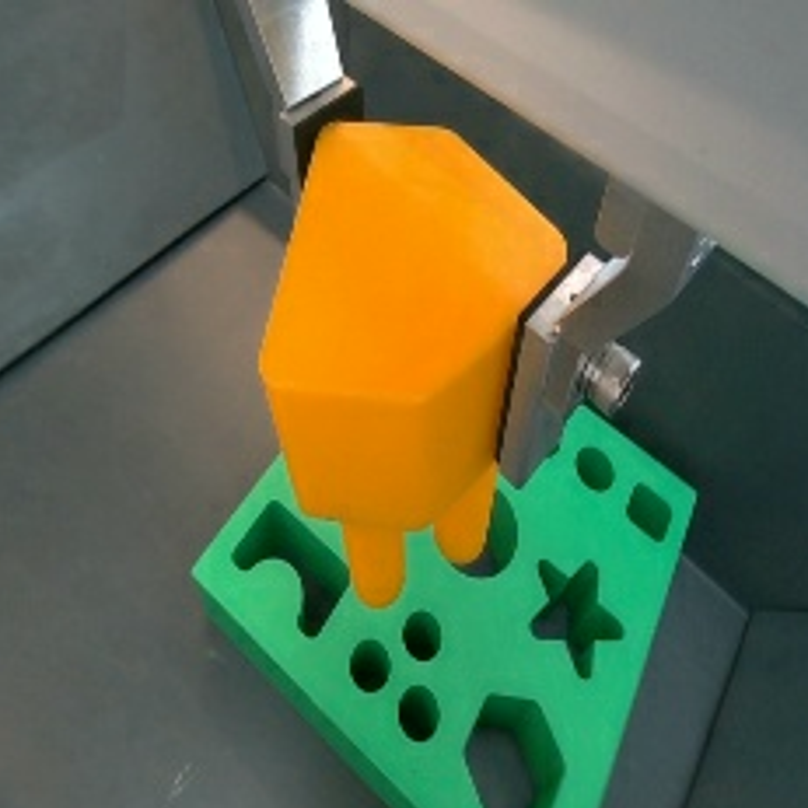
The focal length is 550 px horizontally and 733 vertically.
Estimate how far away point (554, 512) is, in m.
0.34
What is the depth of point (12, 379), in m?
0.40
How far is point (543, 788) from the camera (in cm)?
30.4
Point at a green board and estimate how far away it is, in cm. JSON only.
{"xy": [529, 659], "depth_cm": 30.3}
